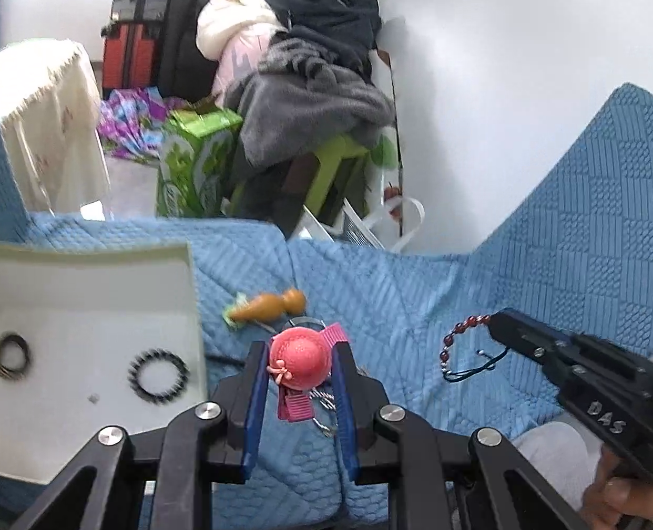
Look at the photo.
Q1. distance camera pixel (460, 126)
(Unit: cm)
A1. The camera is 68.6 centimeters from pixel (460, 126).

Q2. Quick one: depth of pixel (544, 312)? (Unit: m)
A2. I'd estimate 0.441 meters.

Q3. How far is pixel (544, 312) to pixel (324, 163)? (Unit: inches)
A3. I get 21.3 inches.

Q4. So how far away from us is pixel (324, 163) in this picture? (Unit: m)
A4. About 0.700 meters.

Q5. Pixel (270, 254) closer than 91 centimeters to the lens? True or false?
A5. true

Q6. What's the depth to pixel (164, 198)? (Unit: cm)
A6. Around 77.2 centimeters.

